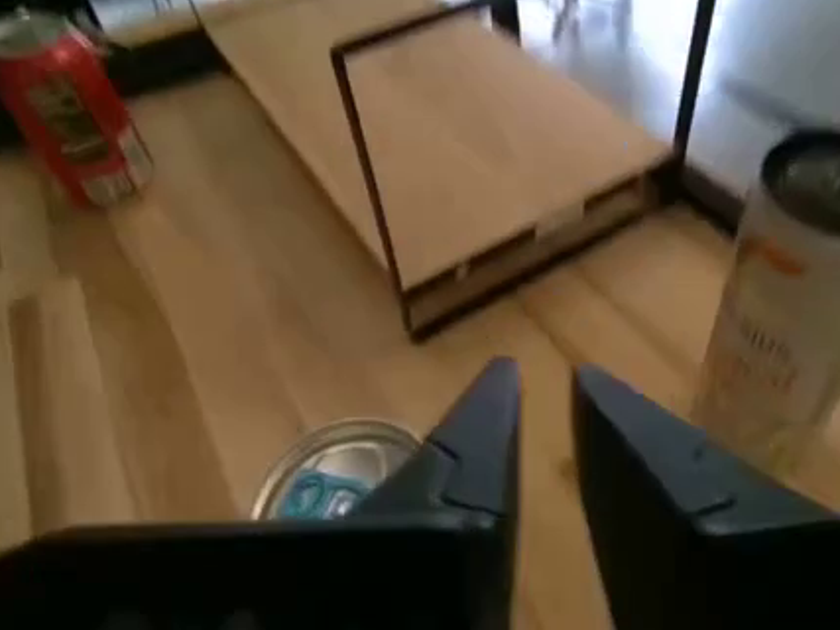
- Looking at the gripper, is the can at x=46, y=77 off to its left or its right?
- Left
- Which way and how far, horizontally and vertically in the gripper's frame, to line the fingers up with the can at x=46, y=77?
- Left: 29.2 centimeters, up: 3.4 centimeters
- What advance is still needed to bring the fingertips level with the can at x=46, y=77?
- About 31.5 centimeters
